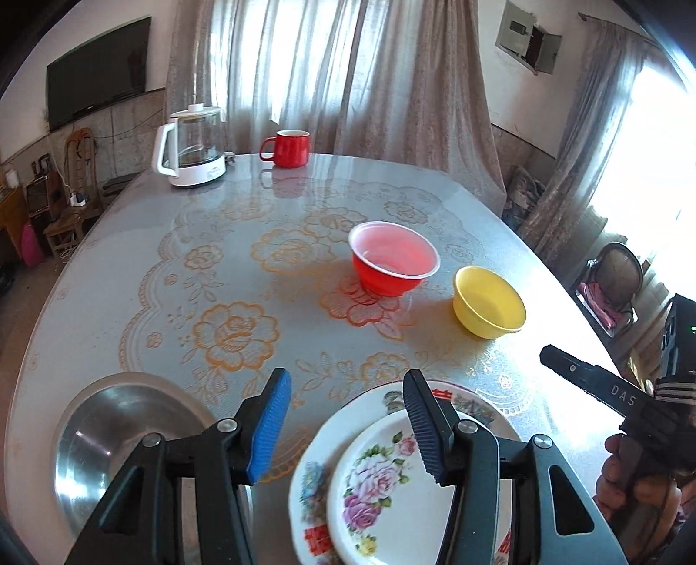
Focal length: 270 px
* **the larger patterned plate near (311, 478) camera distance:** 5.7 inches.
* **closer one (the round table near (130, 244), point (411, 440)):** Point (411, 440).
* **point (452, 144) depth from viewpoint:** 57.1 inches.
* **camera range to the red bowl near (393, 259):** 14.3 inches.
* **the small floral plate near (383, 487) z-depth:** 6.4 inches.
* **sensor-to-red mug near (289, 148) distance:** 21.3 inches.
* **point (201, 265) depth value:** 12.3 inches.
